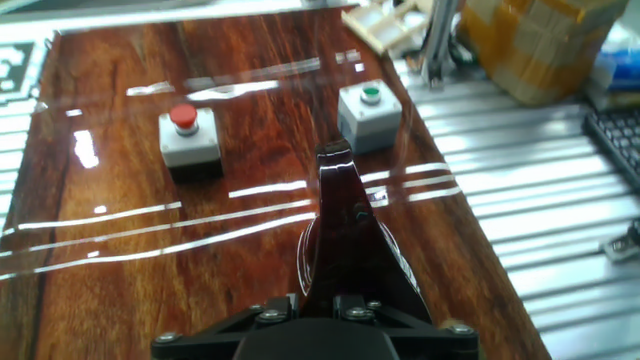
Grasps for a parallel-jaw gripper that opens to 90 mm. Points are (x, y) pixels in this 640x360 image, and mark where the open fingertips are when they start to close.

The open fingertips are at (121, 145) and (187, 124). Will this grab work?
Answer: No

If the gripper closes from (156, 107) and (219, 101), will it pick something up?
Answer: No

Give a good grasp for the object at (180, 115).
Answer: [[152, 136], [221, 125]]

